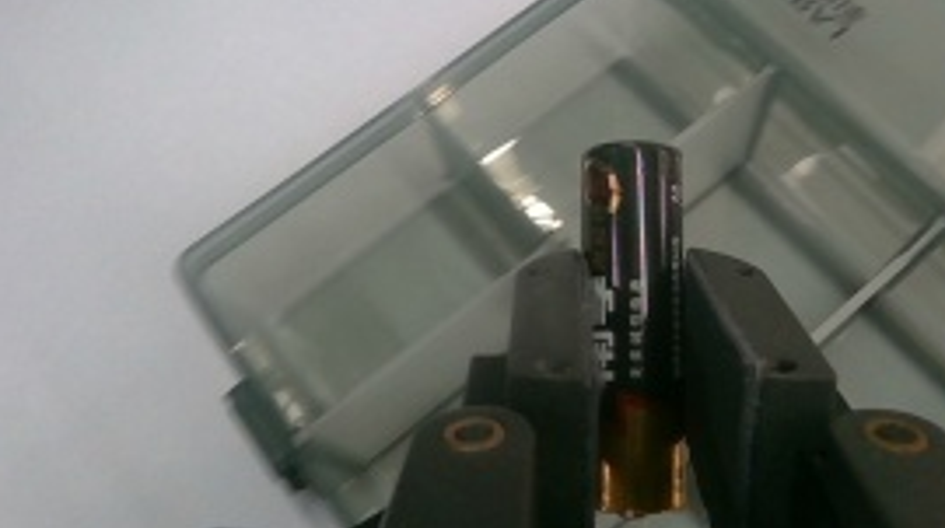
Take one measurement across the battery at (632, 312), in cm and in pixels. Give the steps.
Physical span ≈ 4.7 cm
Edge pixels: (631, 144), (635, 515)
Span in the image = √((635 - 631)² + (515 - 144)²) = 371 px
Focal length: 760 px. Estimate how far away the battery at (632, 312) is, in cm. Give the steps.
Distance = focal length · physical span / span in the image = 760 · 4.7 / 371 = 9.6 cm
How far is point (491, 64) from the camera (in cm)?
18.0
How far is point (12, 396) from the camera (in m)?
0.196
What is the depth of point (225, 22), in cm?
23.2
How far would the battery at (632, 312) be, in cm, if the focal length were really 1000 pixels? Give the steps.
Distance = focal length · physical span / span in the image = 1000 · 4.7 / 371 = 12.7 cm
